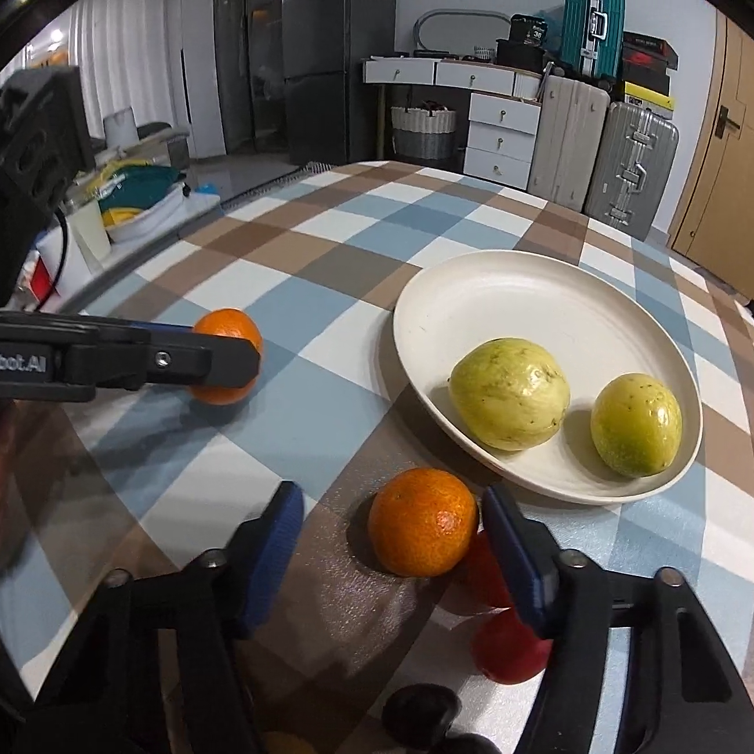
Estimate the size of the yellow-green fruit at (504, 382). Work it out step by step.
Physical size ~ 4.8 cm
Edge pixels: (481, 345), (541, 442)
Apparent size = sqrt((541 - 481)**2 + (442 - 345)**2) = 114 px
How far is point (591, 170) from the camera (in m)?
1.196
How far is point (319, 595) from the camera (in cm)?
12.3
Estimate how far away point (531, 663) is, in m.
0.087
